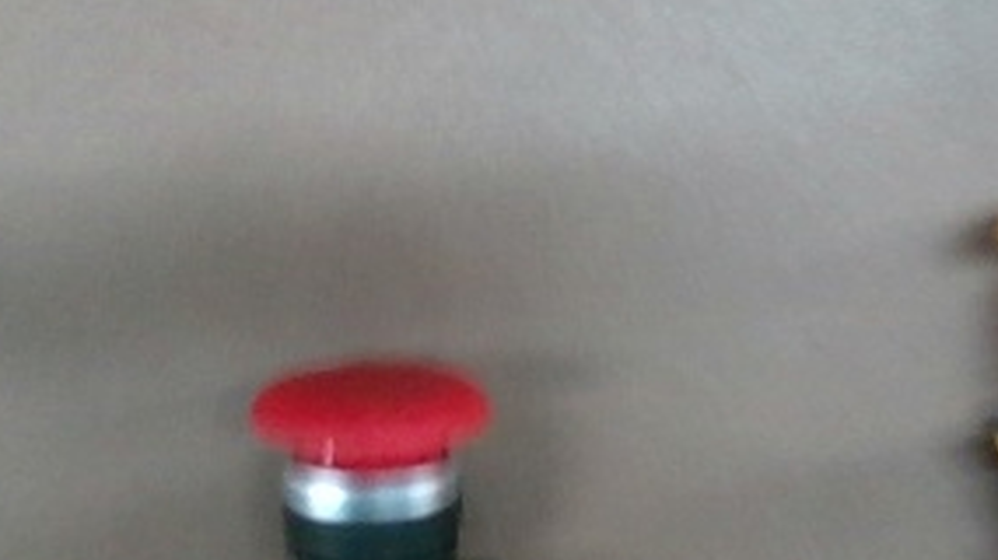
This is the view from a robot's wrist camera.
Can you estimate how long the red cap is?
Estimated 3.8 cm.
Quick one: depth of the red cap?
Approximately 21.5 cm.
